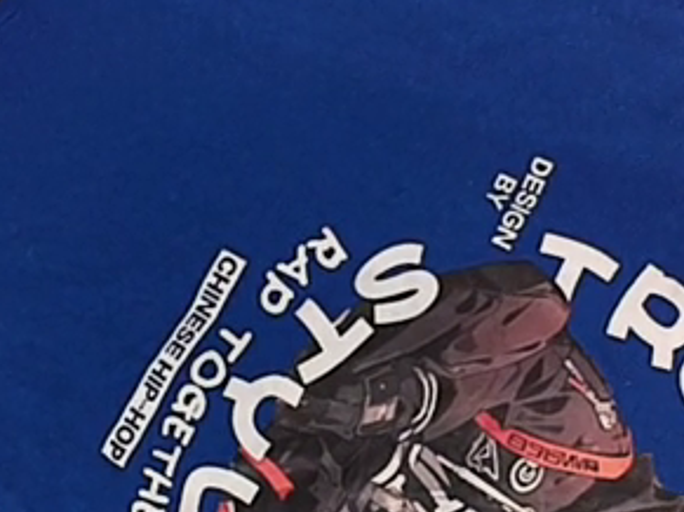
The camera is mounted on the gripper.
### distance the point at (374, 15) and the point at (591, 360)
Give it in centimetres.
Around 16.8 cm.

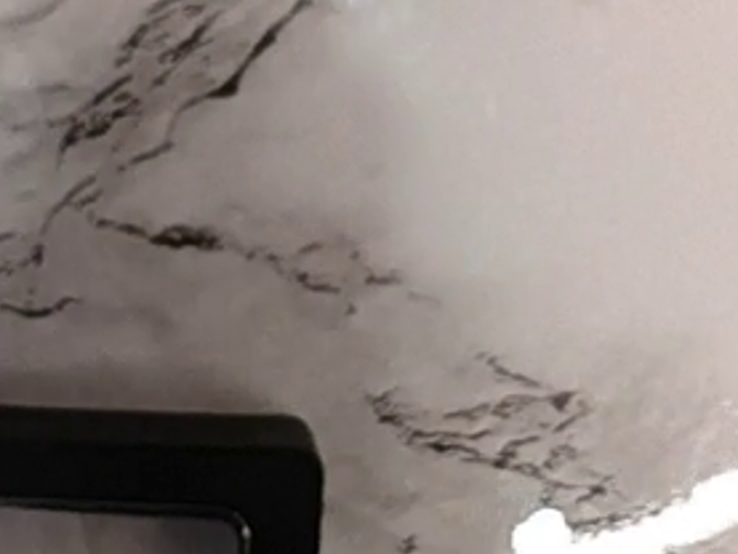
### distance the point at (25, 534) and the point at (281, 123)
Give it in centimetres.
Around 4.9 cm.

